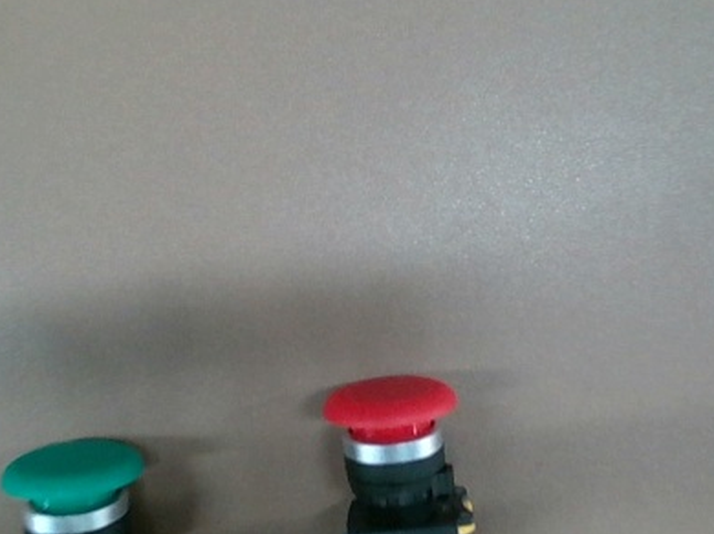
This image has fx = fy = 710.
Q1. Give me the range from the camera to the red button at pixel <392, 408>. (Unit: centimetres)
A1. 19.9 centimetres.

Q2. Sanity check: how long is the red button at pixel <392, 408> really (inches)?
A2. 1.5 inches.

